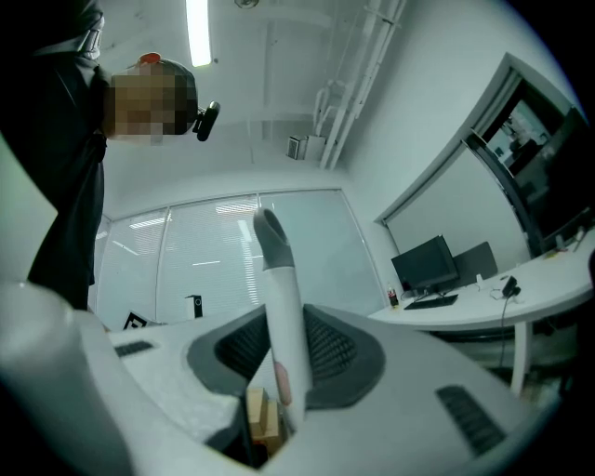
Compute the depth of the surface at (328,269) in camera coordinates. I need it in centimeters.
about 136.3 cm
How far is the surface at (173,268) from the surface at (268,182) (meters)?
about 1.459 m
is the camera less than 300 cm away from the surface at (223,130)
yes
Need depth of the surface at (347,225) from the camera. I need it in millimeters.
about 1616 mm
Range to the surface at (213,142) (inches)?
about 77.8 in
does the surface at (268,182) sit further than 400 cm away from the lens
no
